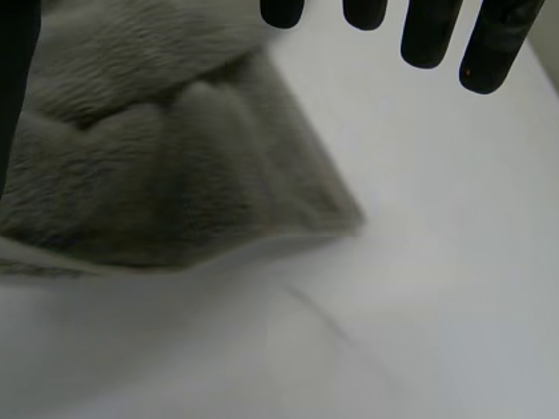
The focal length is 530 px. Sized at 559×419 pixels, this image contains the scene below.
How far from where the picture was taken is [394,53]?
409 mm

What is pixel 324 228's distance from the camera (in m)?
0.275

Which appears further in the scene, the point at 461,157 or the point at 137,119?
the point at 461,157

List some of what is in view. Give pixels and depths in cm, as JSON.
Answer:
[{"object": "white table", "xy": [401, 402], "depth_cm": 25.4}, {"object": "grey towel", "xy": [156, 148], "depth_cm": 23.0}]

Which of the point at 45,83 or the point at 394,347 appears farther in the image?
the point at 394,347

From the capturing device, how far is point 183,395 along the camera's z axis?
190 millimetres

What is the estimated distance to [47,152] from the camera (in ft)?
0.654

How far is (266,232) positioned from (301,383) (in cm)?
7.0

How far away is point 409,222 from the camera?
0.323m

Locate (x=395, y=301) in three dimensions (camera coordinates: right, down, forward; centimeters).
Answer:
(6.2, 4.9, 28.3)

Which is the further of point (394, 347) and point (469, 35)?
point (469, 35)

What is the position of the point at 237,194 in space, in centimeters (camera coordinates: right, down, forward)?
(-2.0, -0.7, 24.7)

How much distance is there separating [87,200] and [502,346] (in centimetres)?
26.1

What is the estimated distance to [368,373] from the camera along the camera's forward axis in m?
0.249

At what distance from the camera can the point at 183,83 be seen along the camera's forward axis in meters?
0.254

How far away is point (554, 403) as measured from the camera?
1.089 ft

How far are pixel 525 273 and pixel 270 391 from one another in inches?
9.78

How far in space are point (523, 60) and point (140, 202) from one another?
1.811 ft
